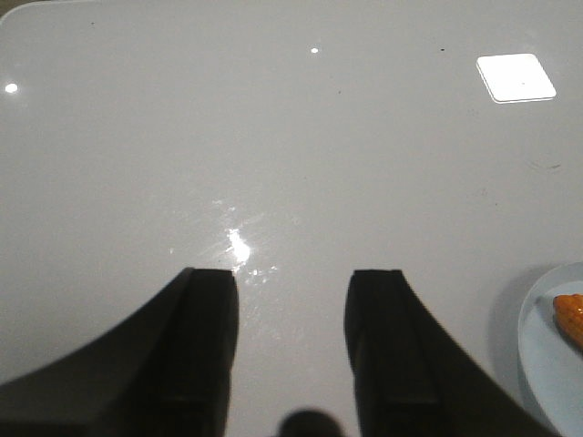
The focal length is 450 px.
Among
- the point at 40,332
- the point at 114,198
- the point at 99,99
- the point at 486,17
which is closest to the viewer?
the point at 40,332

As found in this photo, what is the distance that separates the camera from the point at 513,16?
66.0 centimetres

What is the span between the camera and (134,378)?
7.2 cm

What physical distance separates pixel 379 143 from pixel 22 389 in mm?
483

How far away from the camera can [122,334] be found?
86mm

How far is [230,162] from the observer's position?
0.51 m

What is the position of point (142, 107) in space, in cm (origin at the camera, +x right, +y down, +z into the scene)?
(-18.7, -11.3, 56.0)

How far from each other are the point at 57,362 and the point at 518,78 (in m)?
0.63

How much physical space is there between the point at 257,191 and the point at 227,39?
0.895ft

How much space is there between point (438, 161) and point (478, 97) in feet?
0.40

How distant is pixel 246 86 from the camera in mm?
580

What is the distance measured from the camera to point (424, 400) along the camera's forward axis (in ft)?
0.24

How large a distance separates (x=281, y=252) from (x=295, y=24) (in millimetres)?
377

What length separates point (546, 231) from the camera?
0.45 metres

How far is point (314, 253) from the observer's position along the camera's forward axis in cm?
43.8

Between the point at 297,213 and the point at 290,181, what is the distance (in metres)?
0.04

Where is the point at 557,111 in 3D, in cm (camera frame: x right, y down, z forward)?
(32.1, -10.5, 54.6)

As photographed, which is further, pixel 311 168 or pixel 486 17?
pixel 486 17

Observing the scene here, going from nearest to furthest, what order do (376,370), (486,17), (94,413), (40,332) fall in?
(94,413)
(376,370)
(40,332)
(486,17)

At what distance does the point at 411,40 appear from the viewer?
0.63 meters

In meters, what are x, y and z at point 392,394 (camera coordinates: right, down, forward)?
(0.017, 0.033, 0.077)

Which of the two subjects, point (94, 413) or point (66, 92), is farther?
point (66, 92)

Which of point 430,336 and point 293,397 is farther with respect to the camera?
point 293,397
